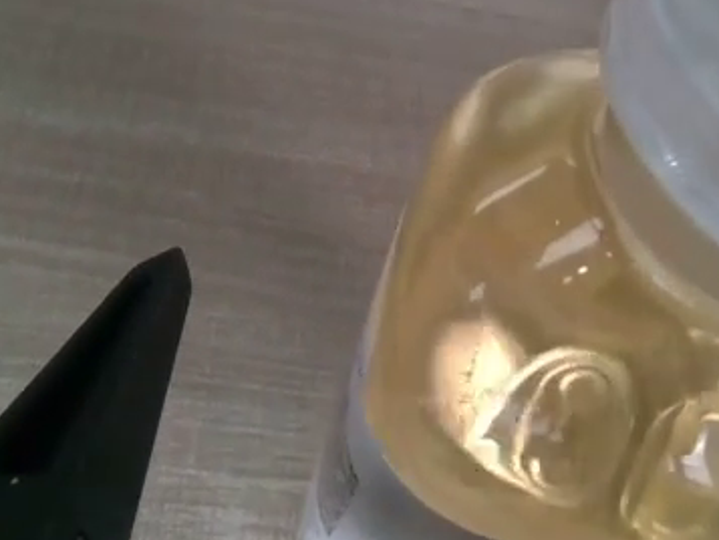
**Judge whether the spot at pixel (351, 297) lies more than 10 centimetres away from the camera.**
yes

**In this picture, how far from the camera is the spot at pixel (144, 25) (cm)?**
26.1 centimetres

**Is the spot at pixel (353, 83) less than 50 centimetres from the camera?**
yes

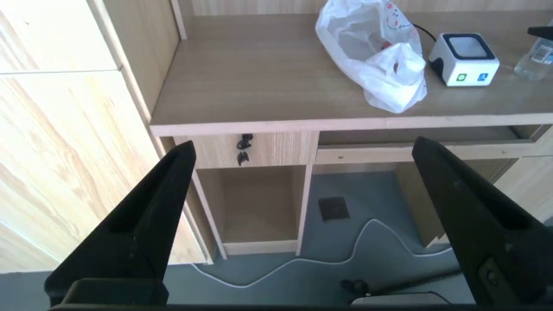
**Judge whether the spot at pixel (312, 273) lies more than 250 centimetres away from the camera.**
no

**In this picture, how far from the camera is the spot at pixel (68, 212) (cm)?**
69.7 centimetres

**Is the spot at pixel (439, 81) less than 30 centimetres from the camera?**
no

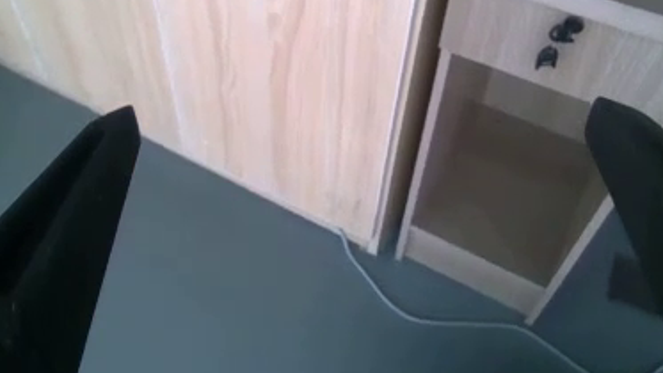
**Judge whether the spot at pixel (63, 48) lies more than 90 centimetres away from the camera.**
yes

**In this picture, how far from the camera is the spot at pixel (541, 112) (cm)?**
122.2 centimetres

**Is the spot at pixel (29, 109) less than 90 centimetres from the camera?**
no

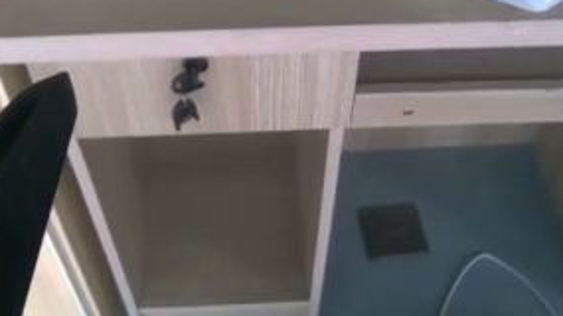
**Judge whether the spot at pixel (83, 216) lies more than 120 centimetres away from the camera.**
no

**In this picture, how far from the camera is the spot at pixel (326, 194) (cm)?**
76.5 centimetres

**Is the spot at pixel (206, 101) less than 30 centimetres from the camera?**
no

